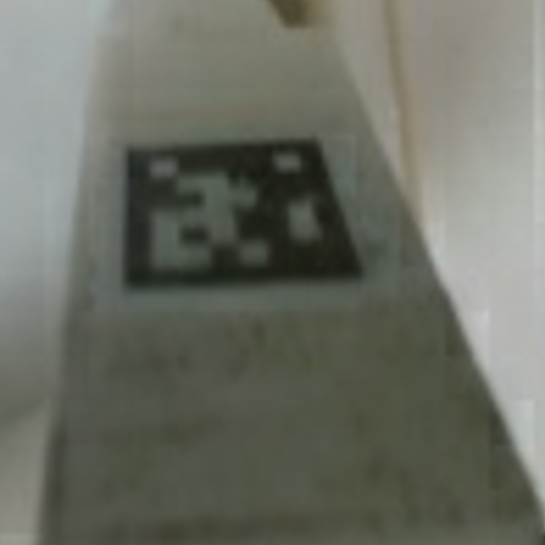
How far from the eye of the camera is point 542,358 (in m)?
0.132

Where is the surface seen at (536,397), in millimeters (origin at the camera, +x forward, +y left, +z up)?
(133, -38, -10)

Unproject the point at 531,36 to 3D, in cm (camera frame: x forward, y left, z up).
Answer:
(11.9, -3.4, 1.8)

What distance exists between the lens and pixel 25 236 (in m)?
0.138

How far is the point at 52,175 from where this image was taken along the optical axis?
0.447ft

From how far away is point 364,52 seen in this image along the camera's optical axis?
11.6 centimetres

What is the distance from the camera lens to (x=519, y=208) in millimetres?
125

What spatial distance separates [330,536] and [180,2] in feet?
0.246

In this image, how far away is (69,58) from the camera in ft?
0.436

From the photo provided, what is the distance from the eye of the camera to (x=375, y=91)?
117mm

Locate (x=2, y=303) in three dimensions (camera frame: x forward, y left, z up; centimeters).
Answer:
(13.9, 4.4, -0.3)

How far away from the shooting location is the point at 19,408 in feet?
0.471

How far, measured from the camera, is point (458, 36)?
117mm
